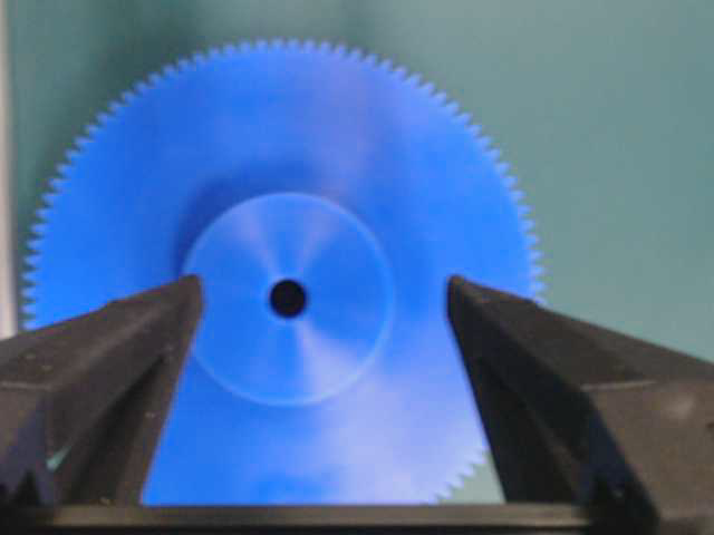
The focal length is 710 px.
**Is a large gear in the frame?**
yes

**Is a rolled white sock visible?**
no

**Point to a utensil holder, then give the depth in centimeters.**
I don't see the utensil holder anywhere in the frame.

